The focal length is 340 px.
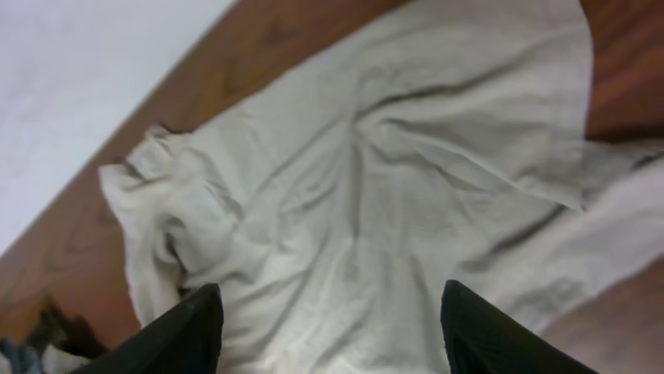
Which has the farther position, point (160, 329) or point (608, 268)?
point (608, 268)

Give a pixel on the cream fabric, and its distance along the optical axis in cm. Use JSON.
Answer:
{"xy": [394, 187], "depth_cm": 34.5}

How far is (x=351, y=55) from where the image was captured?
0.368m

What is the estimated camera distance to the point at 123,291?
53.9cm

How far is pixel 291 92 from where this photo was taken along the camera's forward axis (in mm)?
401

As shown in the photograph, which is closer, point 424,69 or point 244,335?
point 424,69

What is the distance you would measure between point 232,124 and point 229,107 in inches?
0.91

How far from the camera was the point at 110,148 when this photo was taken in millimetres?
555

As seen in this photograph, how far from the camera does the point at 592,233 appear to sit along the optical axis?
0.893 feet

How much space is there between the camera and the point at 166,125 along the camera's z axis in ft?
1.627

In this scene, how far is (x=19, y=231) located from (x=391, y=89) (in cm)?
78.2

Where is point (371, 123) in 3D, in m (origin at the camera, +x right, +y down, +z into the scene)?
(0.045, -0.066, 0.357)

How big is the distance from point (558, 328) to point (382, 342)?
0.160 meters

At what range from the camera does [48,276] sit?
0.641 m

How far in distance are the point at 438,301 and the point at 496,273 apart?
0.060 meters

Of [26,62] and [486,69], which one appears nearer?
[486,69]

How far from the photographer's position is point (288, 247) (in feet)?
1.313

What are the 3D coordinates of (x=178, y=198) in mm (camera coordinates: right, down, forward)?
(-215, 19, 482)
